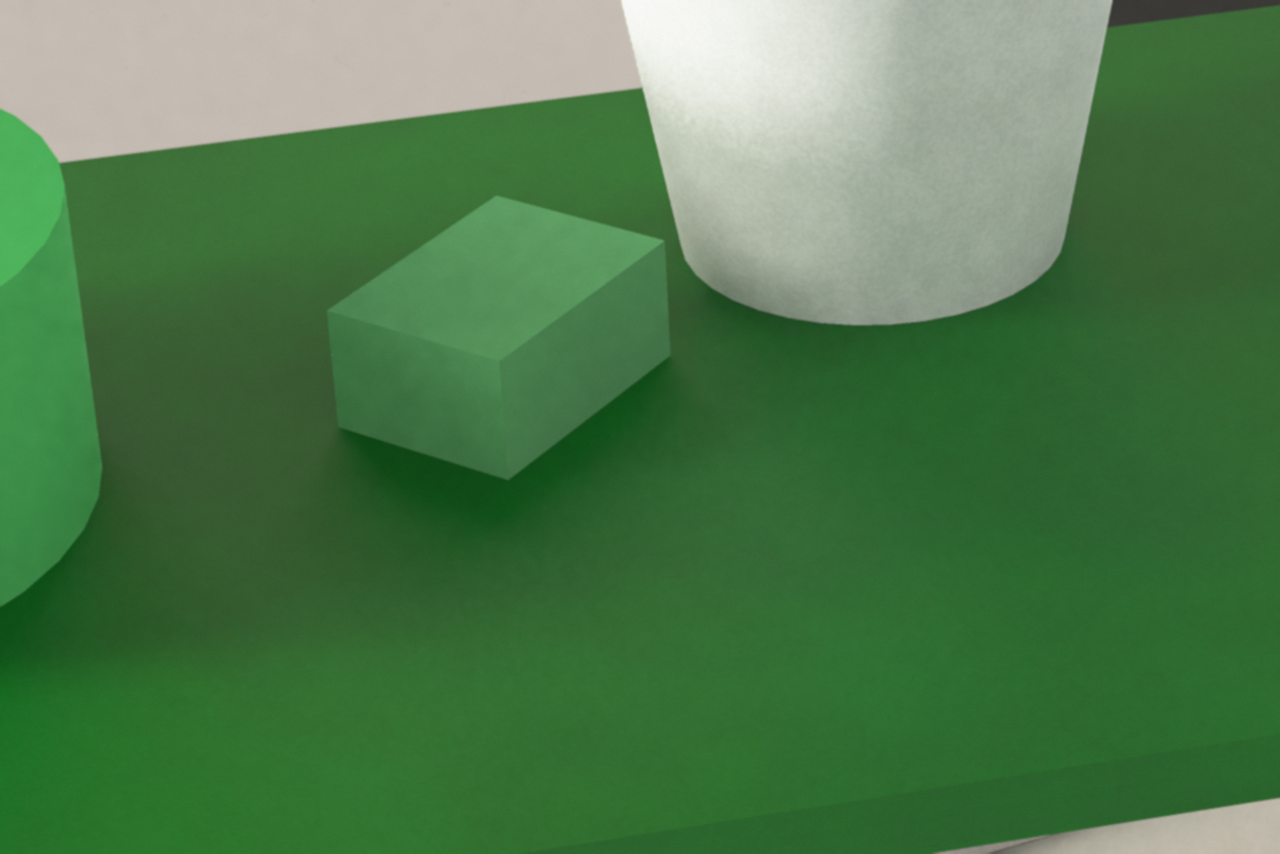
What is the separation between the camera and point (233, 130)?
2959mm

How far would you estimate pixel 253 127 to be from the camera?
296.2cm

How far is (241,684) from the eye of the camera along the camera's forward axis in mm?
555

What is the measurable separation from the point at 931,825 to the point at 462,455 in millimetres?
111

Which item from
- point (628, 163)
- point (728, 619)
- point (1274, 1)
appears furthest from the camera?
point (1274, 1)

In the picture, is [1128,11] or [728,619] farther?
[1128,11]

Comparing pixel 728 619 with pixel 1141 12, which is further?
pixel 1141 12

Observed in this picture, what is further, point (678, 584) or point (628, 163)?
point (628, 163)

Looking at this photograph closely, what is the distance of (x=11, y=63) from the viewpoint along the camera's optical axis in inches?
121.36

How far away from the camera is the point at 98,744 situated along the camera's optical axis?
54.4cm

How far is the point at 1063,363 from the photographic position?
2.044ft

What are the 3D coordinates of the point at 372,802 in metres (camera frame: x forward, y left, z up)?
(0.529, 0.036, -0.050)

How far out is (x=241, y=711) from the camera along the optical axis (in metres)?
0.549

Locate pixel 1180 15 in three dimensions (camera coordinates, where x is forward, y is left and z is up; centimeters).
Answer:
(109.0, -14.8, 11.3)

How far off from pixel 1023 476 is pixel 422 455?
3.61 inches

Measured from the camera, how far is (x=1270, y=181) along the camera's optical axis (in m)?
0.674

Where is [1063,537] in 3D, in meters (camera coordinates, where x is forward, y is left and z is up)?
(0.578, -0.062, -0.016)

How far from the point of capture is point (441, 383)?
0.599 meters

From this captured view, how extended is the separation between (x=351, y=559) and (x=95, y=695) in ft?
0.156

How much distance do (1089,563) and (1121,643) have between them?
21 mm

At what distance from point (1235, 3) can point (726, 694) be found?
560 millimetres

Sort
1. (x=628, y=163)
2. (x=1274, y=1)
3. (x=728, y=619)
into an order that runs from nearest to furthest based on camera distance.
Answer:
(x=728, y=619), (x=628, y=163), (x=1274, y=1)

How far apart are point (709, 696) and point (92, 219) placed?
186 mm
